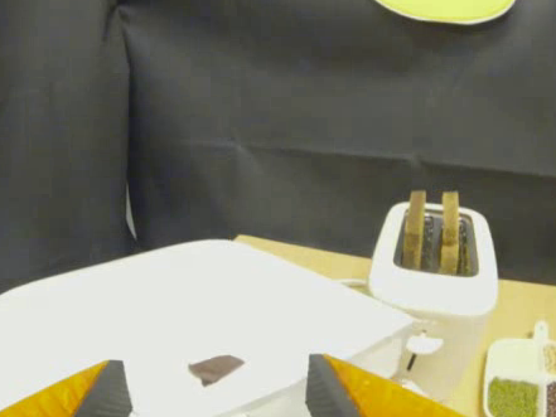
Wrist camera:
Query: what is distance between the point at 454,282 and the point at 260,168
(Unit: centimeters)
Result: 55.6
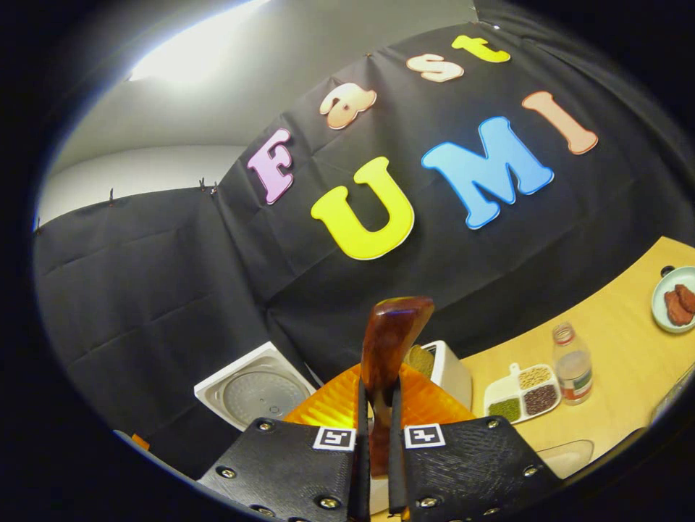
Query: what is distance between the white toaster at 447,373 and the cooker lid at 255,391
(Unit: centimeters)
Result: 41.9
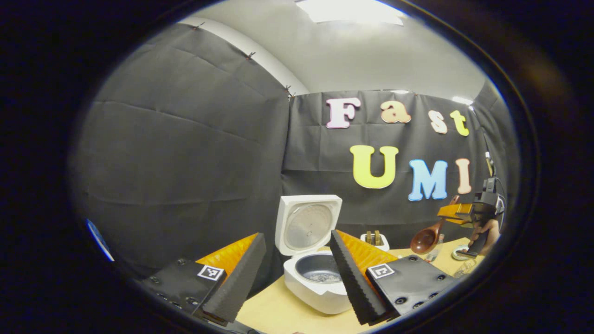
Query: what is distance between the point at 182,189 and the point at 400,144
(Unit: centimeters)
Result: 136.2
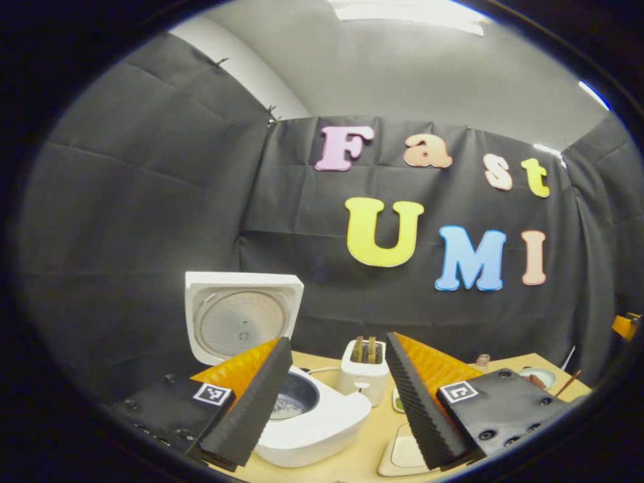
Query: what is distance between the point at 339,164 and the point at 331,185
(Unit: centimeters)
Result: 14.5
